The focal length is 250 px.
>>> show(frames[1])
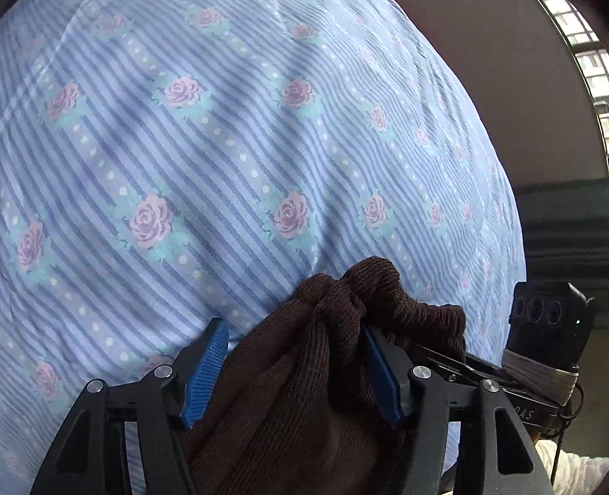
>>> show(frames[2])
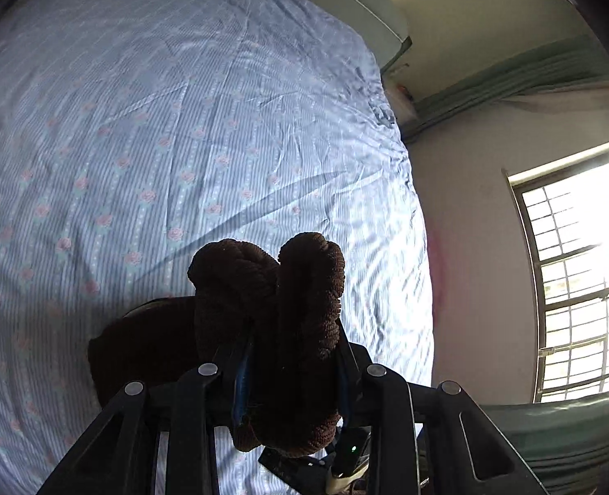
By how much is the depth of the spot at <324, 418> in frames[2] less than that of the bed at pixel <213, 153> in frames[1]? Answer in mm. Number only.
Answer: 34
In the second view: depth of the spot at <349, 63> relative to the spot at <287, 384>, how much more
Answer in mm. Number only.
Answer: 800
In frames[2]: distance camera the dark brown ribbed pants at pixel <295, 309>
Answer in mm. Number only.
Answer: 93
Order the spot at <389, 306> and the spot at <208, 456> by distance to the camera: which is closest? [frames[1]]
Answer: spot at <208, 456>
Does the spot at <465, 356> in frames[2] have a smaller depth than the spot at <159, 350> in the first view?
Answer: No
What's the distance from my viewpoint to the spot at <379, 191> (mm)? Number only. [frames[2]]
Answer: 699
